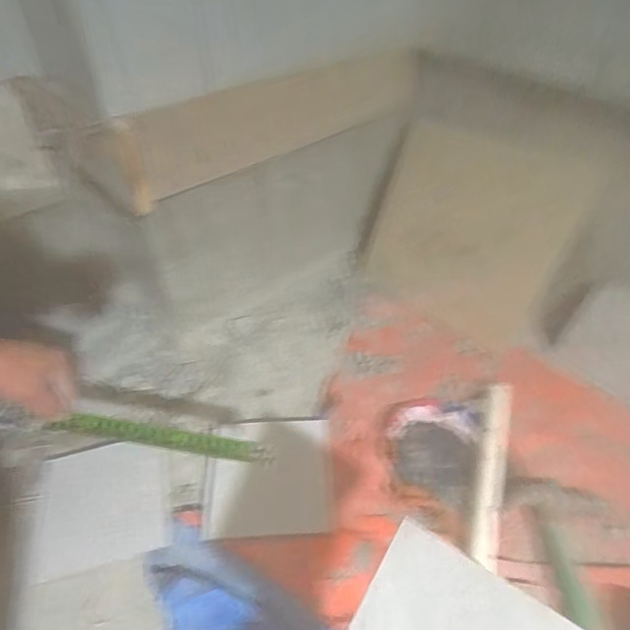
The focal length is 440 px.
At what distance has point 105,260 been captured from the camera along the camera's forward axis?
68.4 centimetres

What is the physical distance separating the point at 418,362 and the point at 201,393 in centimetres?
34.0

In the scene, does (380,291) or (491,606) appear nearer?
(491,606)

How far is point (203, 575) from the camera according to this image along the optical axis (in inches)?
18.88

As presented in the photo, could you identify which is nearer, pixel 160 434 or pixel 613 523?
pixel 160 434

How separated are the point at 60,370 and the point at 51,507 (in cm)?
20.6

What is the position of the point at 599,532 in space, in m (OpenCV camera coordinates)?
(0.339, 0.260, 0.521)

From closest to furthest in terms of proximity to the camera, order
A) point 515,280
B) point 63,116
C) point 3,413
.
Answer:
point 3,413 < point 63,116 < point 515,280

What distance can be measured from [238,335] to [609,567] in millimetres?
576

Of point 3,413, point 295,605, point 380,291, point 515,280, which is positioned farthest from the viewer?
point 380,291

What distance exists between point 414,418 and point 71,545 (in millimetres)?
453

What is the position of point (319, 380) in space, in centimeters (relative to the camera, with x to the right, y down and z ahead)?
(0.7, 10.0, 67.1)

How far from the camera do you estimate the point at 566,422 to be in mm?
617

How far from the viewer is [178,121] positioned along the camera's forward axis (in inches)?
17.45

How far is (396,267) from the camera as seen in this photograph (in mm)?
772

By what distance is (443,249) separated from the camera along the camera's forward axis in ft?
2.361

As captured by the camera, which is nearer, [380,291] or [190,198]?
[190,198]

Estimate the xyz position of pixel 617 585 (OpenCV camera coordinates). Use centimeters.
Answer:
(32.6, 29.2, 47.2)

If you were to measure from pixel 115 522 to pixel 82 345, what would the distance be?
0.280 meters

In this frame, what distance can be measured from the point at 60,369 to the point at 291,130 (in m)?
0.393

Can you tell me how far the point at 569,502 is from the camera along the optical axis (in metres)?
0.518

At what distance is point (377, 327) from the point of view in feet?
2.450

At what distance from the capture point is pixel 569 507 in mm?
515
